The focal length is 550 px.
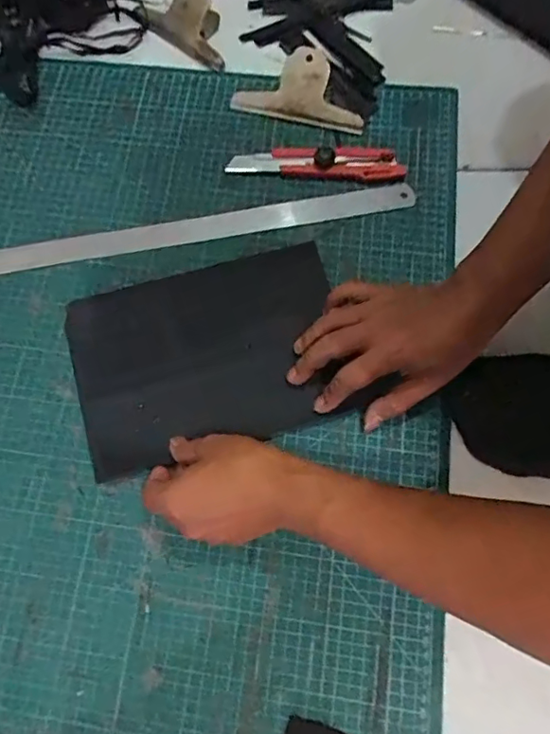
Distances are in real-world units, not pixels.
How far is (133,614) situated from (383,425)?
263 mm

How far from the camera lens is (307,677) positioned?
407mm

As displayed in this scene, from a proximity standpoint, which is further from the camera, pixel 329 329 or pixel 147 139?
pixel 147 139

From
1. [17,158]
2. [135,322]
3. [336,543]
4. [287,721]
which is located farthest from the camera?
[17,158]

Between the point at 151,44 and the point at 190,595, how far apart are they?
601mm

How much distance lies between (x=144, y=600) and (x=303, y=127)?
0.500m

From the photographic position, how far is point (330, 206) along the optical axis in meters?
0.574

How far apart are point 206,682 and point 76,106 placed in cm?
59.5

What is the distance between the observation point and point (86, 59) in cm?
64.7

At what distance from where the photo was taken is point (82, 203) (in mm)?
564

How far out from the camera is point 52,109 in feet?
2.007

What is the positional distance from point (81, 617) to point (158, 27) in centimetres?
63.8

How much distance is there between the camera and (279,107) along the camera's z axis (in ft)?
2.001

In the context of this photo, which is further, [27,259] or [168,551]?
[27,259]

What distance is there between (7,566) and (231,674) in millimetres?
204

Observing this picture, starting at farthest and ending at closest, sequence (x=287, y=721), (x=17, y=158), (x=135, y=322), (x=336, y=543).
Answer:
(x=17, y=158) → (x=135, y=322) → (x=287, y=721) → (x=336, y=543)

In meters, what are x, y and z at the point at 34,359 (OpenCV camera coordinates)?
(-0.227, -0.006, 0.498)

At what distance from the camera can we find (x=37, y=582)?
16.54 inches

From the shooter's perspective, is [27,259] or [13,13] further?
[13,13]

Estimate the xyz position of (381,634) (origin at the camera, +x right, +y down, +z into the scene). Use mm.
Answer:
(83, 210, 422)

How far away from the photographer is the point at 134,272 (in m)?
0.538

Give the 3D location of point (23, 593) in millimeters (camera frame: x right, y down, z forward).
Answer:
(-206, 186, 416)

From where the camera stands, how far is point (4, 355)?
0.499 meters
